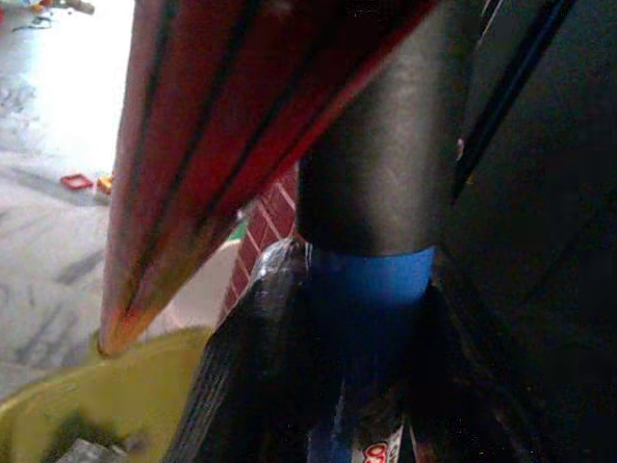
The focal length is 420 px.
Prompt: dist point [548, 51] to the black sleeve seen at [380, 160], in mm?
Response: ~373 mm

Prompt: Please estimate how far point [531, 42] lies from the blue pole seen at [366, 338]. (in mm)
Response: ~365 mm

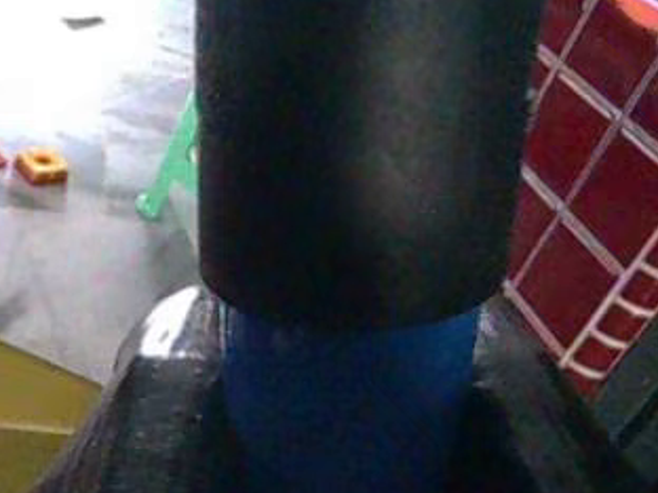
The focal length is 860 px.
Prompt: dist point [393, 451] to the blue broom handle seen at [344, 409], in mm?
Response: ~6 mm

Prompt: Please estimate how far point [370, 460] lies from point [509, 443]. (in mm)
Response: ~11 mm

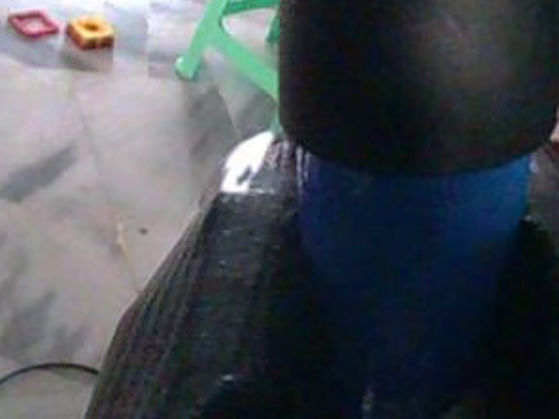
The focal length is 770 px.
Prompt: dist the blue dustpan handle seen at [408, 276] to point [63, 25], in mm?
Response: ~1525 mm

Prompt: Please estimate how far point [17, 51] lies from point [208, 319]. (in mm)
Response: ~1432 mm

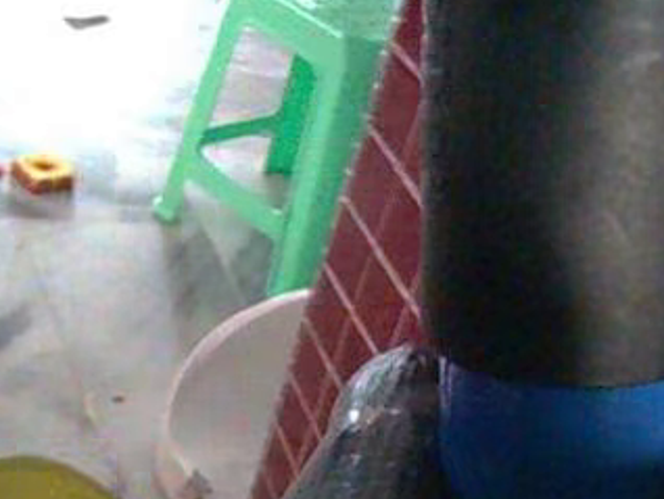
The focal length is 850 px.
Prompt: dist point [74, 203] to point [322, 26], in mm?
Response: ~510 mm

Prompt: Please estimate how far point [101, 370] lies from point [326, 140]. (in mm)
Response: ~437 mm

